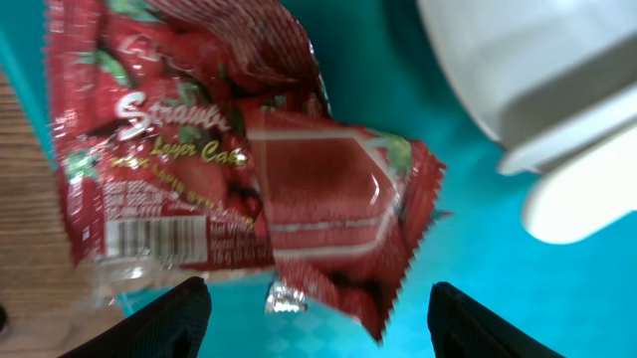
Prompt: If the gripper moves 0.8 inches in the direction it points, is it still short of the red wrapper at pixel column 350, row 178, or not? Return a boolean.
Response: False

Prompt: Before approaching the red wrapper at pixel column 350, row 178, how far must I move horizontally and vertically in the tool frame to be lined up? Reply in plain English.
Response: Move the gripper 0.4 inches to the right and 1.3 inches up.

